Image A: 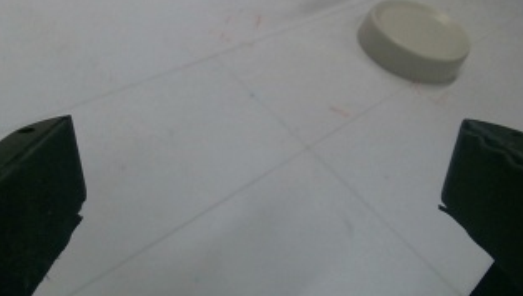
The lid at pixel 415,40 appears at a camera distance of 283 mm.
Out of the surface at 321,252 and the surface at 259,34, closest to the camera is the surface at 321,252.
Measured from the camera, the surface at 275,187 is 189 mm away.
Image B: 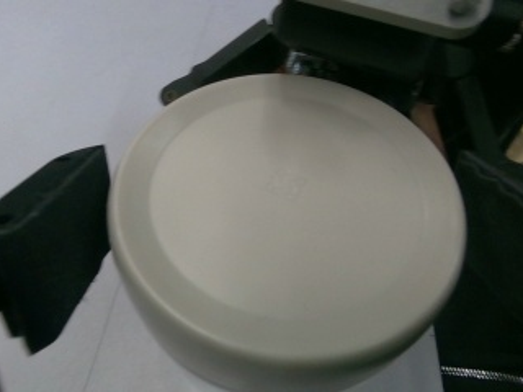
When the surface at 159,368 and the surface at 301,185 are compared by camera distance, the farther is the surface at 159,368.
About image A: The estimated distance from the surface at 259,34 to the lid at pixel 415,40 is 119 mm.
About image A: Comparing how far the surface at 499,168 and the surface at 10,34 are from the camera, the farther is the surface at 10,34.
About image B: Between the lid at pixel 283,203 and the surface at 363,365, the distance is 34 mm.
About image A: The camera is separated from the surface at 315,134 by 221 mm.
